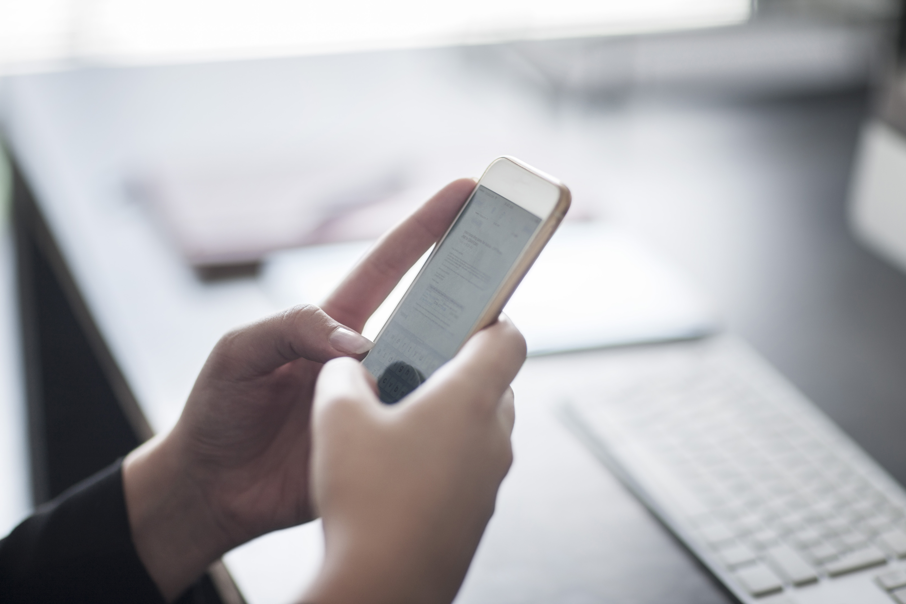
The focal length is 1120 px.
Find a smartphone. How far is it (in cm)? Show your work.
Position in the image: (467, 274)
Edge pixels: (379, 392), (544, 173)
Size in the image = √((544 - 379)² + (392 - 173)²) = 274 px
Physical size ≈ 10.6 cm
Distance from the camera = focal length × physical size / size in the image = 1120 × 10.6 / 274 = 43.3 cm
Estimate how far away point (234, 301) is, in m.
0.632
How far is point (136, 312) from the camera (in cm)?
61.4
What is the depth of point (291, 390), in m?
0.490
